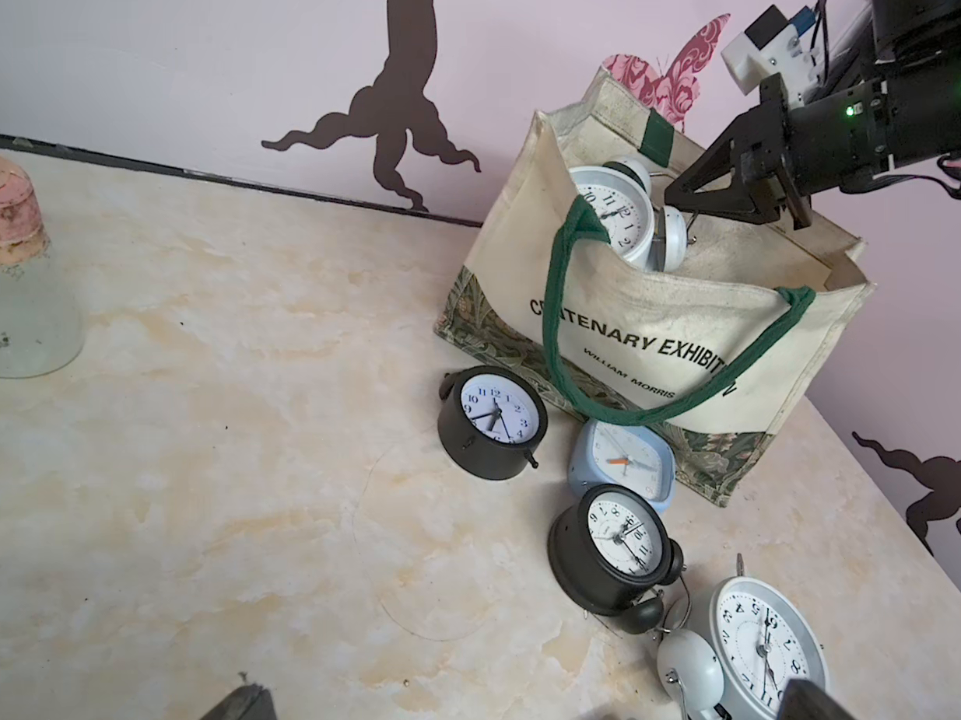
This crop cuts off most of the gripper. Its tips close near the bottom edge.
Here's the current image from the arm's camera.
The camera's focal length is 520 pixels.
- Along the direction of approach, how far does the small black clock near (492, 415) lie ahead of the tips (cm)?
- 32.7cm
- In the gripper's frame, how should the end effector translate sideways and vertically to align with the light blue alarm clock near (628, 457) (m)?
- Right: 0.101m / down: 0.155m
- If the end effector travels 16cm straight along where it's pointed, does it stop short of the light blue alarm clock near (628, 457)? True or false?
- True
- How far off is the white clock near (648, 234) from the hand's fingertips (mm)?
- 380mm
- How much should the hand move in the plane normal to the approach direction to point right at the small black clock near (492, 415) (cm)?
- Left: 2.0cm / down: 10.4cm
